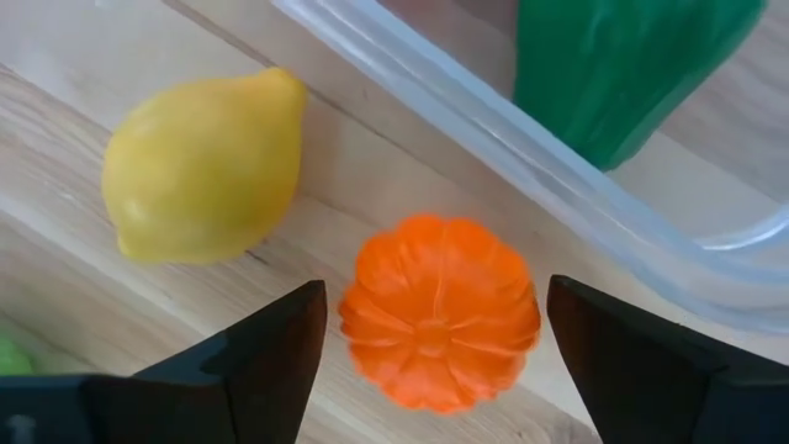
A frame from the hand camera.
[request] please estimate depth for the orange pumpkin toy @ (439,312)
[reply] 9.3 cm
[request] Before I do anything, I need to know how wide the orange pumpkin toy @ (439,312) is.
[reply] 4.7 cm
